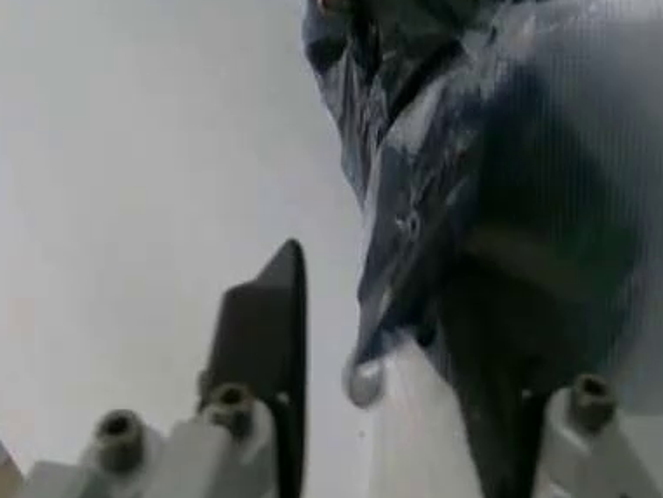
What is the depth value of the spot at pixel (331,140)?
1: 919 mm
2: 428 mm
3: 200 mm
4: 1973 mm
3
Give the depth of the spot at pixel (448,326) relative to the camera.
1: 228 mm
2: 120 mm
2
How far does the spot at pixel (394,321) lie from the point of view of this shot?
1: 83 mm
2: 55 mm
3: 126 mm
3
What's the distance from my viewpoint to the spot at pixel (225,53)?
1: 443 mm
2: 219 mm
2
distance camera the spot at pixel (428,307)
1: 215 mm
2: 126 mm
2
